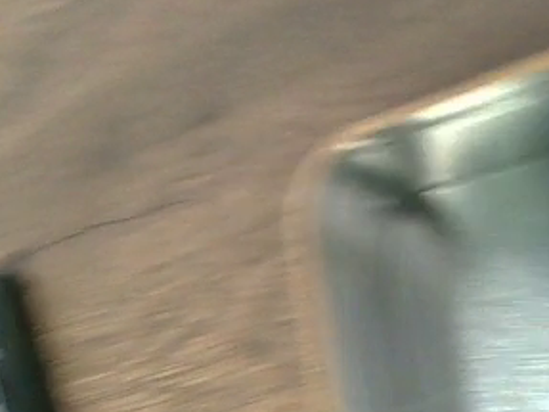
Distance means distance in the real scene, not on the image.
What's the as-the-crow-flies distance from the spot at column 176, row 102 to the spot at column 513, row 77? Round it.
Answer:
14 cm
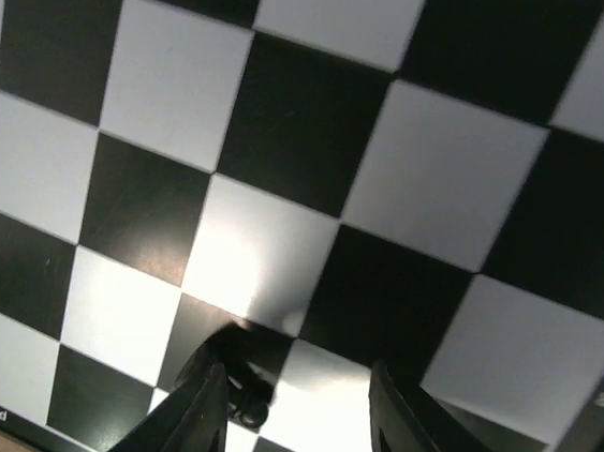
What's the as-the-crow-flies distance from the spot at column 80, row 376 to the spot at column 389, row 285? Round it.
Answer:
9 cm
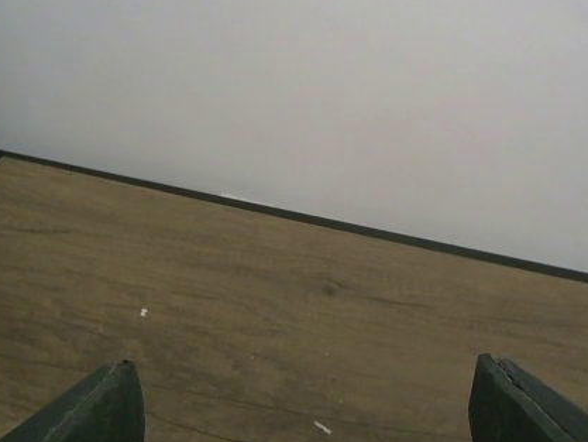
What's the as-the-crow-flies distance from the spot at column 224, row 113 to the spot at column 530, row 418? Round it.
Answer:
54 cm
